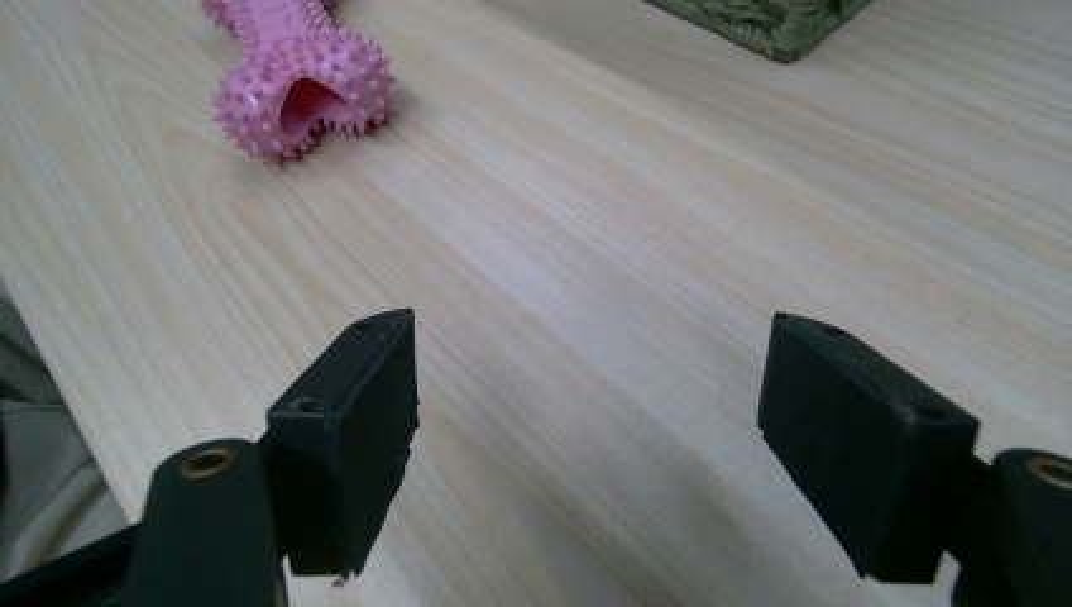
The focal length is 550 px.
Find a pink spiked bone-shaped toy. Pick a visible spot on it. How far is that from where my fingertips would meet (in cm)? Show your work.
Where the fingertips would meet: pixel (578, 335), depth ≈ 11.2 cm
Pink spiked bone-shaped toy: pixel (309, 82), depth ≈ 18.4 cm
Ahead = object depth - fingertip depth = 18.4 - 11.2 = 7.2 cm
Right of the fingertips ≈ -8.5 cm
Down from the fingertips ≈ -8.1 cm
Straight-line distance = √(ahead² + right² + down²) = √(7.2² + (-8.5)² + (-8.1)²) = 13.8 cm
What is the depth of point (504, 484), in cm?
13.0
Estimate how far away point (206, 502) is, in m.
0.06
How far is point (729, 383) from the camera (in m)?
0.14
